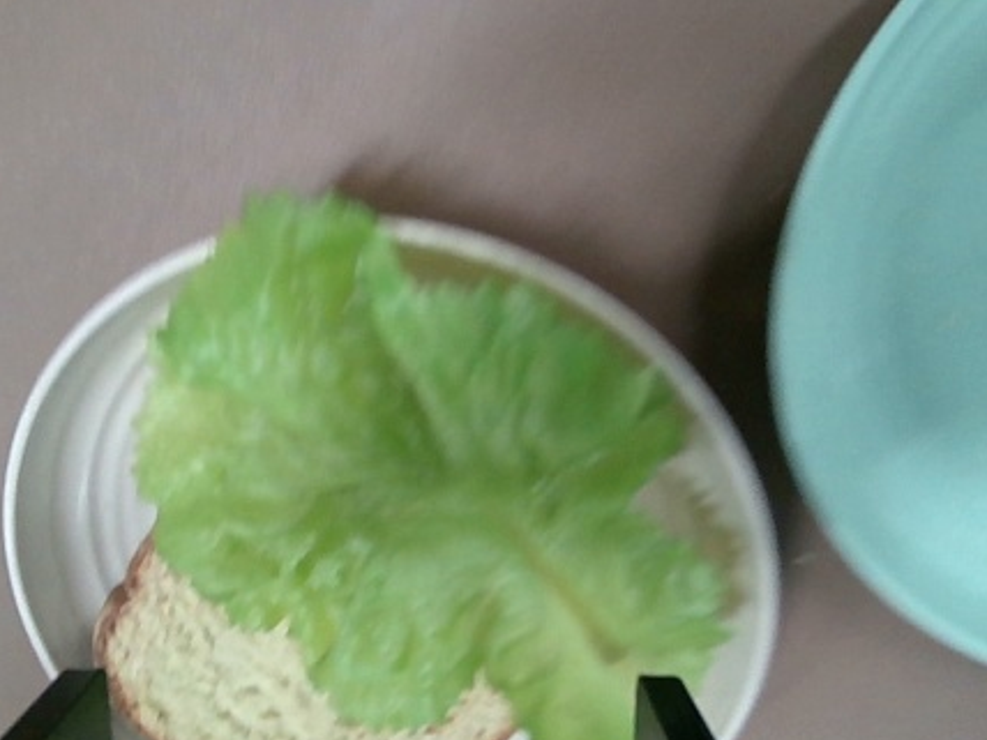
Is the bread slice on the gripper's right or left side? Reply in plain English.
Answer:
Confirmed: left.
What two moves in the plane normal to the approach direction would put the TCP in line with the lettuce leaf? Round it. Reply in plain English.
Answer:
Adjust 1 cm right and 3 cm up.
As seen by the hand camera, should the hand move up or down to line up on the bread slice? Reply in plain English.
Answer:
Down, in the image.
